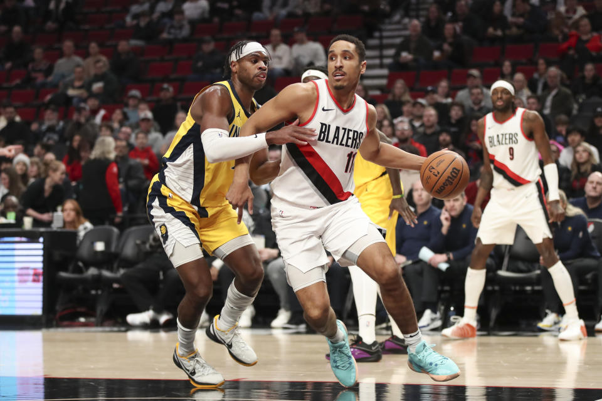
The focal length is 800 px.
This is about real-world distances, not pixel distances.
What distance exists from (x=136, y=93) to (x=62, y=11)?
230 inches

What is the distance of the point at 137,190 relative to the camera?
1121 centimetres

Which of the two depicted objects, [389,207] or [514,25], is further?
[514,25]

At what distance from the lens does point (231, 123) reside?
186 inches

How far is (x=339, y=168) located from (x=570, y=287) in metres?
3.68

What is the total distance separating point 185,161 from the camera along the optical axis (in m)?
4.87

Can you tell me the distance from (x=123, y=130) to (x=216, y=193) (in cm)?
762

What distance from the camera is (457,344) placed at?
688 cm

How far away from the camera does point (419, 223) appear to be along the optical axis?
8750mm

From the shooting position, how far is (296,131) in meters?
4.25

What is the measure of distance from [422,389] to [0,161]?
10.4 m

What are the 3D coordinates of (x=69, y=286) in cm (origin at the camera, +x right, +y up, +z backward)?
(-284, -106, -985)

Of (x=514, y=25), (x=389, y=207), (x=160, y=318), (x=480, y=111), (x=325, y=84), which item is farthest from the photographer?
(x=514, y=25)

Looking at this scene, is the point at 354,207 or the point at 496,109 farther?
the point at 496,109

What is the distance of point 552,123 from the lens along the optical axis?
10672mm

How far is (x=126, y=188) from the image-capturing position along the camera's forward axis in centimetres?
1130

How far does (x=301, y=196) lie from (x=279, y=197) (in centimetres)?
14

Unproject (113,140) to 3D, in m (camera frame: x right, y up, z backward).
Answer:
(-2.63, 0.84, -11.27)

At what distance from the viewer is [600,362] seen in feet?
18.4

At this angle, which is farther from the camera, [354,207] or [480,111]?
[480,111]

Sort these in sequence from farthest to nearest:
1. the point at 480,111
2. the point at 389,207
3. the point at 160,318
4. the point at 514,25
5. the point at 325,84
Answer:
the point at 514,25, the point at 480,111, the point at 160,318, the point at 389,207, the point at 325,84

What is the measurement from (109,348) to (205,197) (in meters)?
2.80

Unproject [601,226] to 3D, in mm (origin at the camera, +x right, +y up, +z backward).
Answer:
(3232, -280, -8633)
